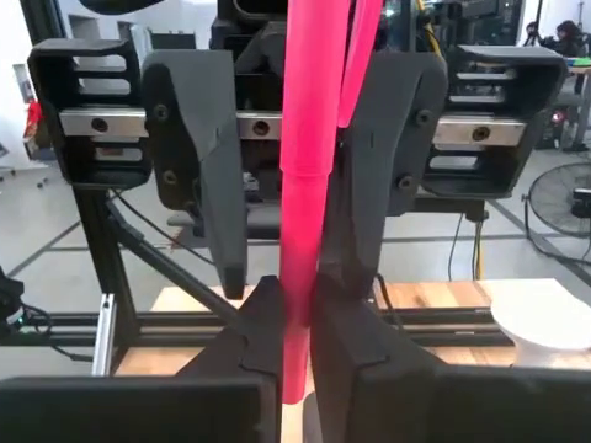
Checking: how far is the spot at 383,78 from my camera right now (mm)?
128 millimetres.

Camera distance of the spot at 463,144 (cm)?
17.3 centimetres.

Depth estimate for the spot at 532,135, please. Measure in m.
0.158 metres.

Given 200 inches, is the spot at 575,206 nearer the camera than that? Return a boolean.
True

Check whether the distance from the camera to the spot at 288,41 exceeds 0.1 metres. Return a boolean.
False

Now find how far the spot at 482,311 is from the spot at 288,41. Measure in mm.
707 millimetres.

